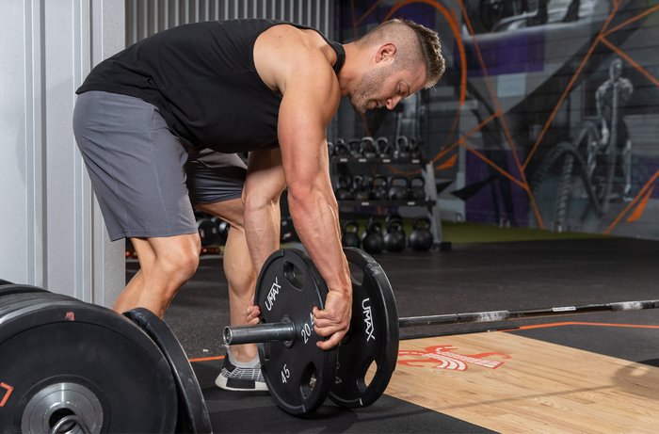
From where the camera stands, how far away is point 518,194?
8.48m

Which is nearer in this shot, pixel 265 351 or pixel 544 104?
pixel 265 351

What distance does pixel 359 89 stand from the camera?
190 centimetres

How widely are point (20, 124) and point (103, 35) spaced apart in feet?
1.27

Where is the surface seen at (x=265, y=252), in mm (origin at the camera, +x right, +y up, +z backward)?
(-174, -98, -2238)

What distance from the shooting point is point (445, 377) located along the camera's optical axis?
245 centimetres

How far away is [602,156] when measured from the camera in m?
7.57

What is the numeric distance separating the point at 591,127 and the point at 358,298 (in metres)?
6.28

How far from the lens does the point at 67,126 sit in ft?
8.42

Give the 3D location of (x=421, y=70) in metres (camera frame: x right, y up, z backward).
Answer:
(0.21, 0.33, -1.86)

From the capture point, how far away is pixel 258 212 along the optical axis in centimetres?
222

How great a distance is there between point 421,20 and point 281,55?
26.6ft

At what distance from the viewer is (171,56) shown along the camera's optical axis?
6.23 ft

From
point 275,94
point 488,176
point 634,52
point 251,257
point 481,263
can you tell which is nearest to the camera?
point 275,94

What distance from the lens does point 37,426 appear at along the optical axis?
1.36 m

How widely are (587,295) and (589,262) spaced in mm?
1510

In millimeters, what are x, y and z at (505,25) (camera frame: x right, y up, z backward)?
(1840, 2003, -8578)

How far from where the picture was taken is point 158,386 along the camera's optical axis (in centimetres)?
142

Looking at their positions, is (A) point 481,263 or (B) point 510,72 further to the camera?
(B) point 510,72

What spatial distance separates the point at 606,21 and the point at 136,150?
6594 mm

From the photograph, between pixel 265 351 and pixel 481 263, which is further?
pixel 481 263

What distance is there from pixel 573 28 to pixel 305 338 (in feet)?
22.1

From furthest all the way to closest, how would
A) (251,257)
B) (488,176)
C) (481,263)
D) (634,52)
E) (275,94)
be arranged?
(488,176) → (634,52) → (481,263) → (251,257) → (275,94)
